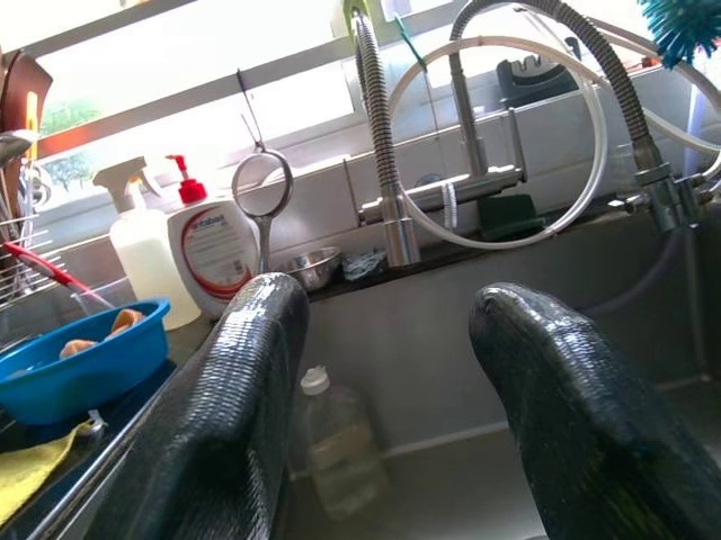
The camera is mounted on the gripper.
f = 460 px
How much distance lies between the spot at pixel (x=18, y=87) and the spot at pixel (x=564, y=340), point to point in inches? From the spot at pixel (x=18, y=87) to the spot at pixel (x=564, y=340) it is 25.0in.
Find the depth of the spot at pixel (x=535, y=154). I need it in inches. Looking through the camera, the spot at pixel (x=535, y=154) is about 20.4in away.
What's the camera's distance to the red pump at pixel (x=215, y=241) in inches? In this image, the depth of the red pump at pixel (x=215, y=241) is roughly 19.6in.
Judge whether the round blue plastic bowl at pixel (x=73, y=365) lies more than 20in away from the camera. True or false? False
